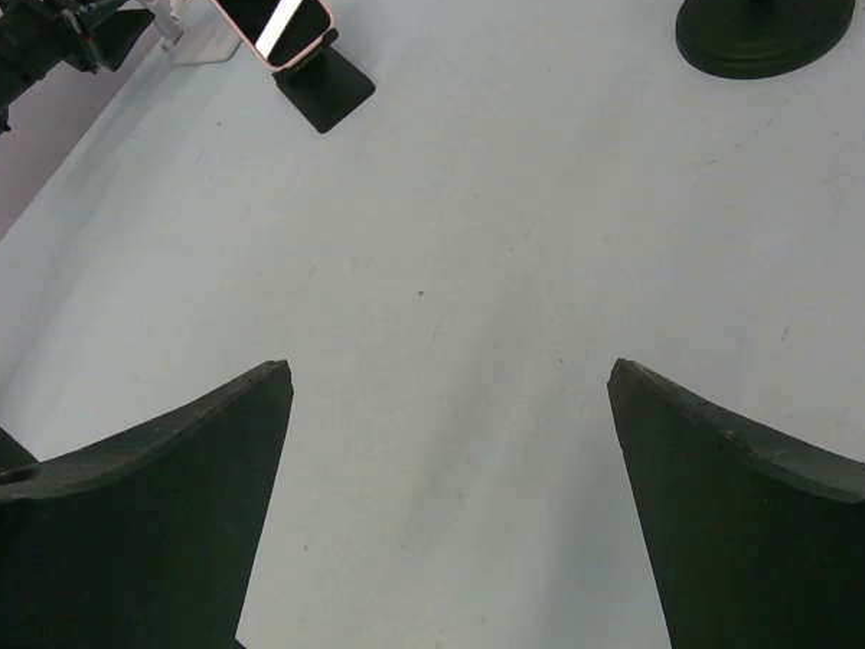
| Euclidean distance to the black stand at pixel (x=759, y=20) from fingertips | 14.9 inches. |
